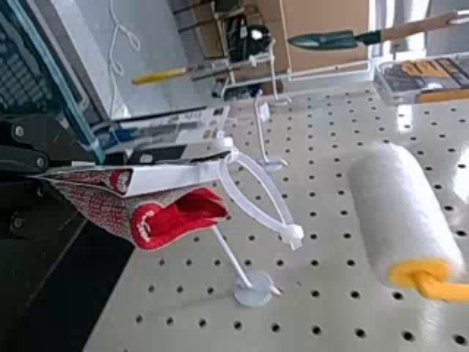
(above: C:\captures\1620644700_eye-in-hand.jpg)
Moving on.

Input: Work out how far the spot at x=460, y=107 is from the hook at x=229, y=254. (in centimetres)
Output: It's about 35.5 centimetres.
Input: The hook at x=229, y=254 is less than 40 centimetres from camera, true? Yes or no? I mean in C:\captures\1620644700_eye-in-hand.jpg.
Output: Yes
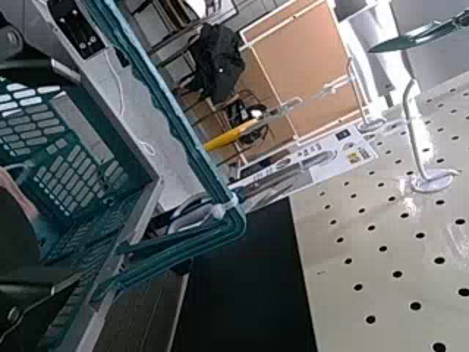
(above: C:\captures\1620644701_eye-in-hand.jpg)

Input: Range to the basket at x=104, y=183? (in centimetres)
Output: About 37.2 centimetres.
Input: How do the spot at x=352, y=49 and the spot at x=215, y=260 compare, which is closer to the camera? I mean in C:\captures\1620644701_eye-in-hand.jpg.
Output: Should be the spot at x=215, y=260.
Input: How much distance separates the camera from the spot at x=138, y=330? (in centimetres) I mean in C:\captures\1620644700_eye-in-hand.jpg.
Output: Close to 25.8 centimetres.
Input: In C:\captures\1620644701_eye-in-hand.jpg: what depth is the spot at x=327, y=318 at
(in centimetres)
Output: Looks like 23.1 centimetres.
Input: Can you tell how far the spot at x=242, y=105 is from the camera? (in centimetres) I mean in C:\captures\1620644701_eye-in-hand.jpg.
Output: I'd estimate 322.5 centimetres.
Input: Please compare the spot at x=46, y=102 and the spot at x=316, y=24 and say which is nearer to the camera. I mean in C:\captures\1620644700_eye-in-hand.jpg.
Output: The spot at x=46, y=102 is the nearer one.
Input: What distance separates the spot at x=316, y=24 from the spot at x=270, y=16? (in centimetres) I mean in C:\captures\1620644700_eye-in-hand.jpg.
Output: Roughly 50.0 centimetres.
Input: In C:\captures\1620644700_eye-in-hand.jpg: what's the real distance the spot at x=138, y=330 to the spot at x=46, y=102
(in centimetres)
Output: approx 36.0 centimetres
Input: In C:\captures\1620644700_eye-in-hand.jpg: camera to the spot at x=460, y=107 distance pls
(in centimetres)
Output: It's about 39.8 centimetres away.
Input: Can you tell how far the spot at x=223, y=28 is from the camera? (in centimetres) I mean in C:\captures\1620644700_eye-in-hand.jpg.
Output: 312.4 centimetres from the camera.
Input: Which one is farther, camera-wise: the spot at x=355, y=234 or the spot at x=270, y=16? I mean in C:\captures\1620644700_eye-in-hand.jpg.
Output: The spot at x=270, y=16, by depth.
